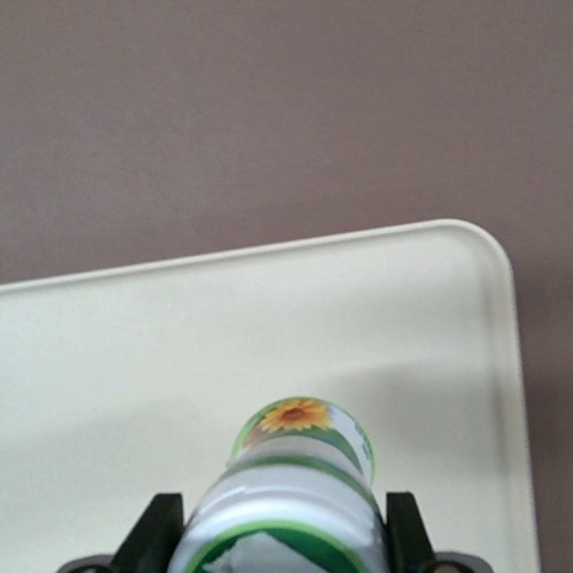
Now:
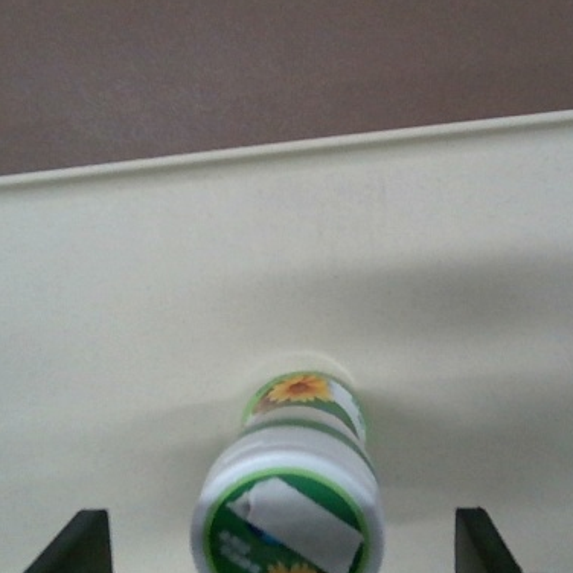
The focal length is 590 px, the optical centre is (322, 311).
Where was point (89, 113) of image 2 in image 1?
[24, 242]
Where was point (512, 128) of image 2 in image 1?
[321, 242]
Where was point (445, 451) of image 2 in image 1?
hidden
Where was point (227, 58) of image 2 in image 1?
[119, 202]
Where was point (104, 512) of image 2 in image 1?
on the gripper
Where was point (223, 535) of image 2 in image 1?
moved
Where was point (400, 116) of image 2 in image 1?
[242, 236]
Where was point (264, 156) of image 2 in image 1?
[149, 268]
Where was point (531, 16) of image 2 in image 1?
[327, 165]
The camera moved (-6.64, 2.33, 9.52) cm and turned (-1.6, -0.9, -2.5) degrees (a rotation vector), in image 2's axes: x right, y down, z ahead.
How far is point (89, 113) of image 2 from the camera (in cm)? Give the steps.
Same point in image 1: (24, 242)
Lens distortion: small
Without the rotation = (24, 242) rotated by (1.6, 0.9, 2.5) degrees = (38, 213)
Shift in y = 213 - 113 = 100 px
Pixels from centre = 213 - 311 = -98 px
Depth = (focal length * move down - pixels from centre * move ahead) / shift = (590 * 2.33 - (-98) * 9.52) / 100 = (1374.7 - (-932.96)) / 100 = 2307.66 / 100 = 23.1 cm
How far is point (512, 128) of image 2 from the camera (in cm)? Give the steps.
Same point in image 1: (321, 242)
Lens distortion: small
Without the rotation = (321, 242) rotated by (1.6, 0.9, 2.5) degrees = (334, 225)
Shift in x = 334 - 512 = -178 px
Pixels from centre = 334 - 322 = 12 px
Depth = (focal length * move right - pixels from centre * move ahead) / shift = (590 * (-6.64) - 12 * 9.52) / (-178) = (-3917.6 - 114.24) / (-178) = -4031.84 / (-178) = 22.7 cm
